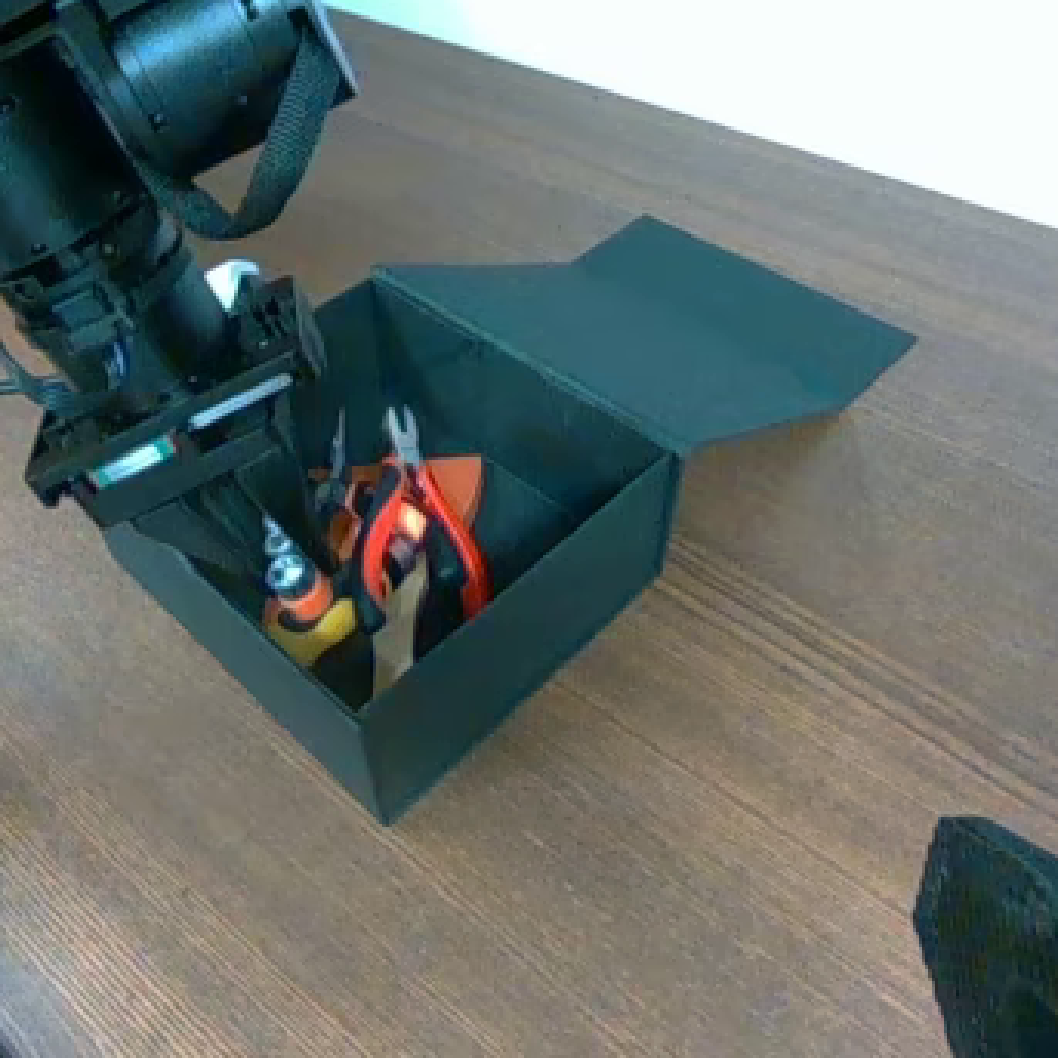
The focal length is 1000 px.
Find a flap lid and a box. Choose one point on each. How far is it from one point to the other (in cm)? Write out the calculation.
Flap lid: pixel (680, 334), depth ≈ 57.8 cm
Box: pixel (578, 368), depth ≈ 46.9 cm
Offset in the image plane ≈ 8.2 cm
Depth offset = 57.8 − 46.9 = 10.9 cm
Straight-line distance = √(offset in the image plane² + depth offset²) = √(8.2² + 10.9²) = 13.6 cm
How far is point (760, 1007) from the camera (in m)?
0.350
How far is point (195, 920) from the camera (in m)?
0.381
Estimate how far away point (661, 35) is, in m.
0.767
